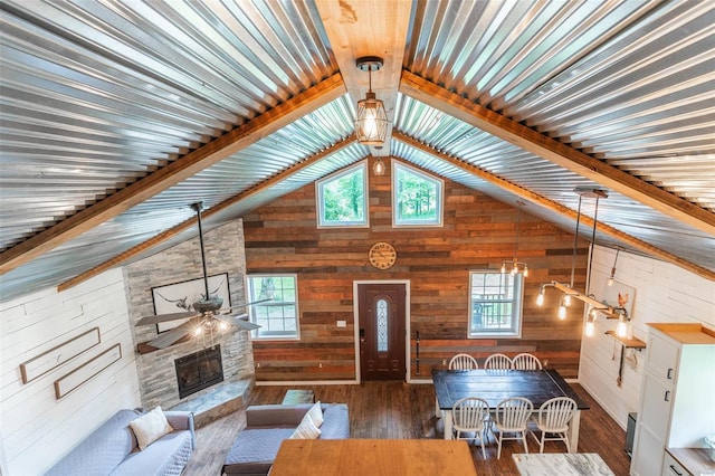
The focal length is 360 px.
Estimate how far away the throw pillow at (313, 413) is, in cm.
465.6
